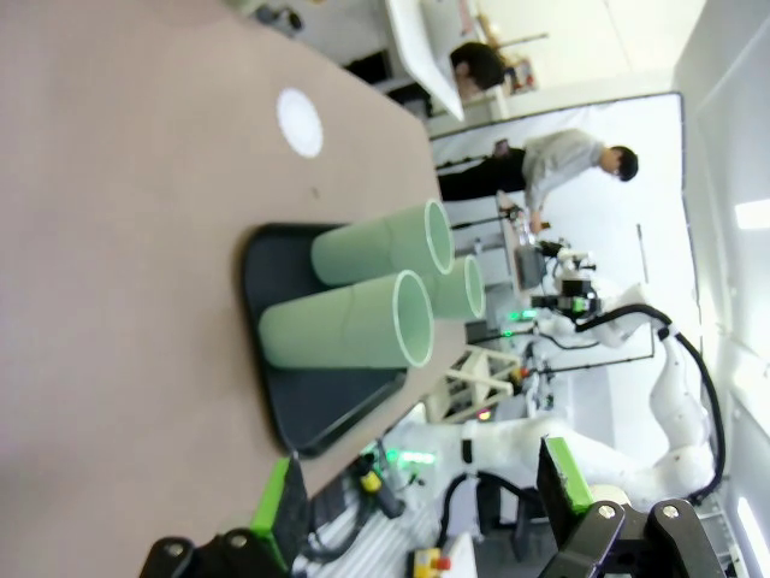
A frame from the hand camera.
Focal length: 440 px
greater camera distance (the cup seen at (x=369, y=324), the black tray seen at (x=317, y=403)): the black tray
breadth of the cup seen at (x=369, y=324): 7.2 centimetres
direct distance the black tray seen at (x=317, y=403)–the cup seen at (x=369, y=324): 18.7 centimetres
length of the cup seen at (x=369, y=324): 17.0 centimetres
